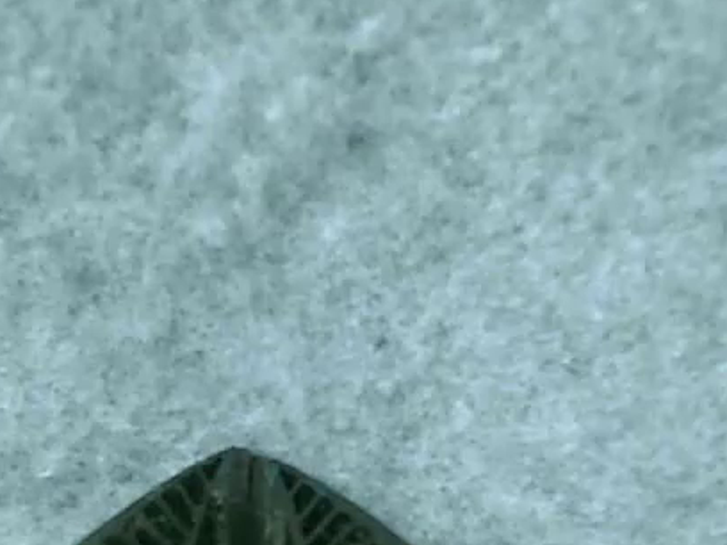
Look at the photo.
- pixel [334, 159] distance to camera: 10 centimeters
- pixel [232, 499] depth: 10 centimeters
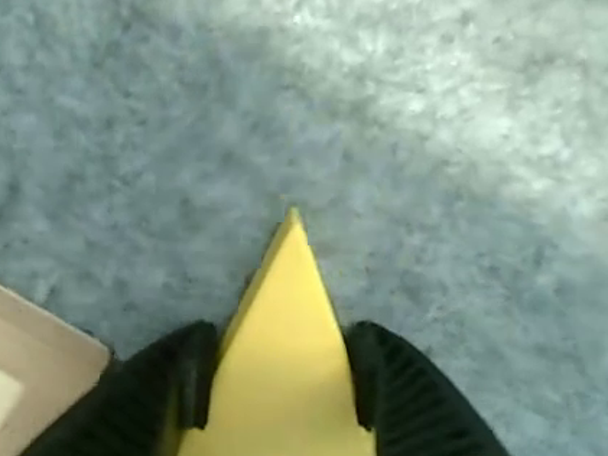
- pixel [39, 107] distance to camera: 10 centimeters
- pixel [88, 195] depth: 11 centimeters
